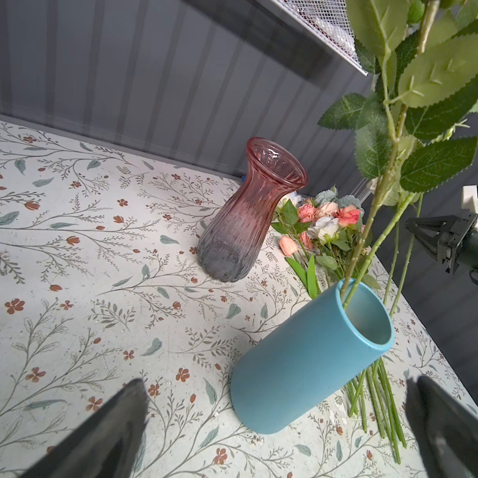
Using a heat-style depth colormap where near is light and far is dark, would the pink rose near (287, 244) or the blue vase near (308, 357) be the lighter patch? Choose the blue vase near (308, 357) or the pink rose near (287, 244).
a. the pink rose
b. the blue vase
b. the blue vase

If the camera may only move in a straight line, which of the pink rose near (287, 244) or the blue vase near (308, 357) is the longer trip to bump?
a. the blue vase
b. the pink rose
b. the pink rose

